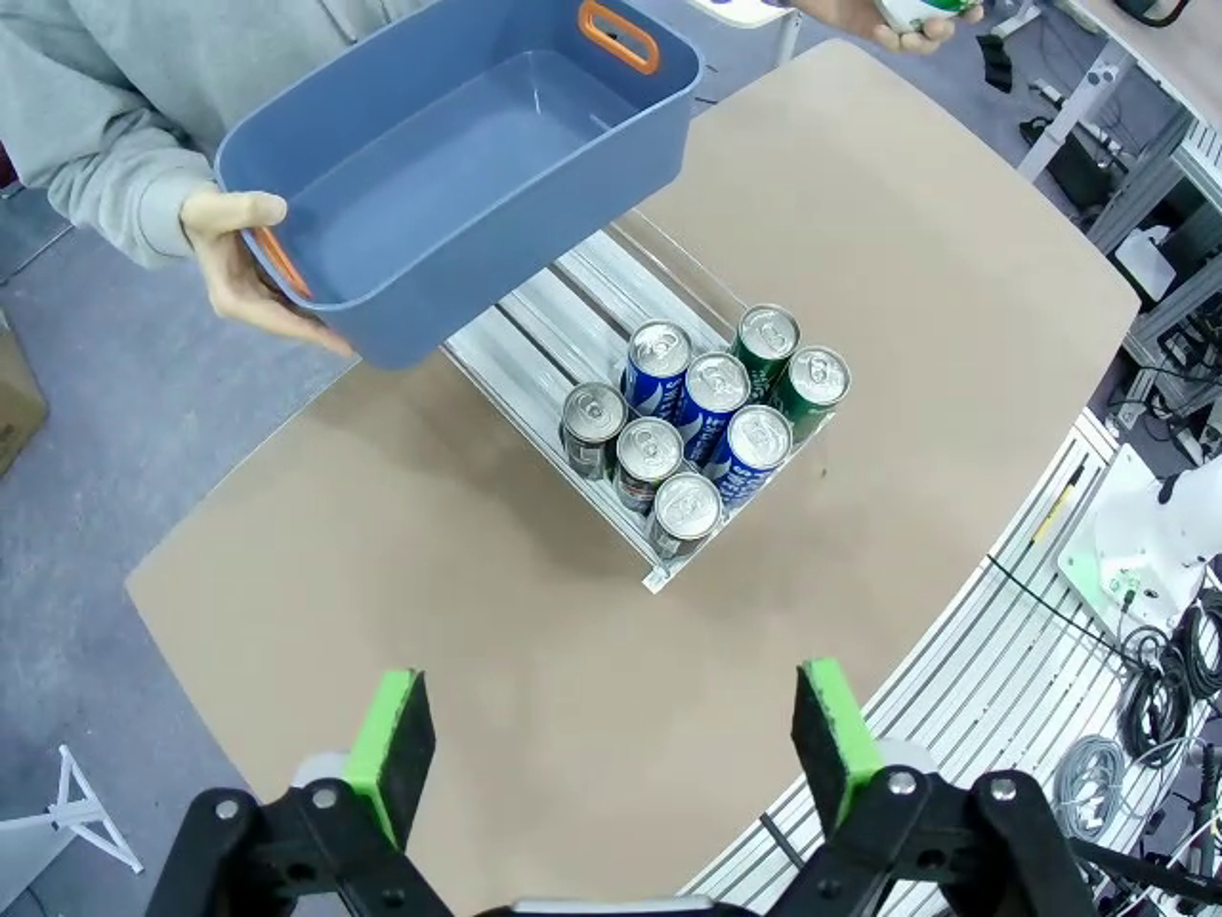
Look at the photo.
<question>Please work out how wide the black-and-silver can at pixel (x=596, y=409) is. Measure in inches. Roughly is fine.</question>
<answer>I'd put it at 2 inches.</answer>
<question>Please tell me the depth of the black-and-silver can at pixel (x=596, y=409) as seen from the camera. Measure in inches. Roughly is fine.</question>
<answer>21 inches, roughly.</answer>
